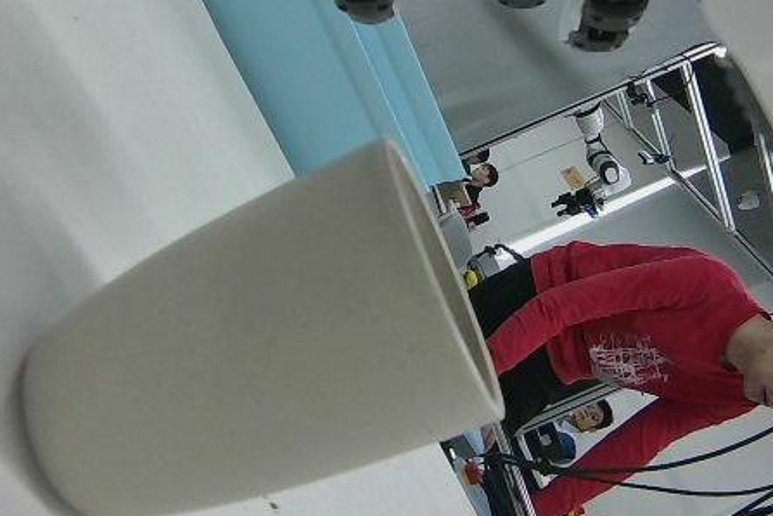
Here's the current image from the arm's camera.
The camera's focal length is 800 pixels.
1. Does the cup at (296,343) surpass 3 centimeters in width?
Yes
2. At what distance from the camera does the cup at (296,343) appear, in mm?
About 174 millimeters
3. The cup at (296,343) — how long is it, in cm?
About 11.8 centimeters
